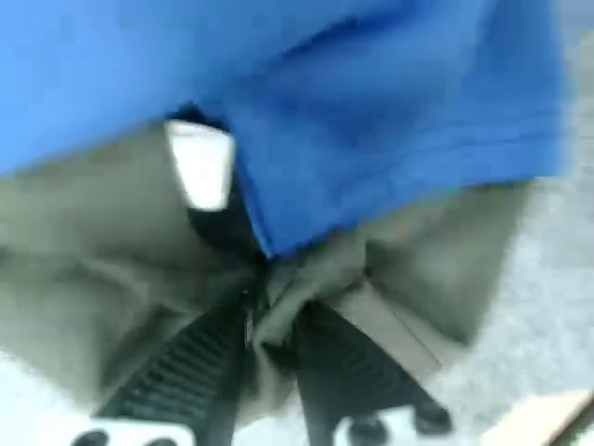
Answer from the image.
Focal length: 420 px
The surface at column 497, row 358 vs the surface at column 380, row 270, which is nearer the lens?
surface at column 380, row 270
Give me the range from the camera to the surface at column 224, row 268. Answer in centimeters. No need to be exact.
14
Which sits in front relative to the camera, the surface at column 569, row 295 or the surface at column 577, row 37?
surface at column 577, row 37
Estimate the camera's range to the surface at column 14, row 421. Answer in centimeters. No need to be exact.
17
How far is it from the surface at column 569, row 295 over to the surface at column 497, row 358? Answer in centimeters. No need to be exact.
4
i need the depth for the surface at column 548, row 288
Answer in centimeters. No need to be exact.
16
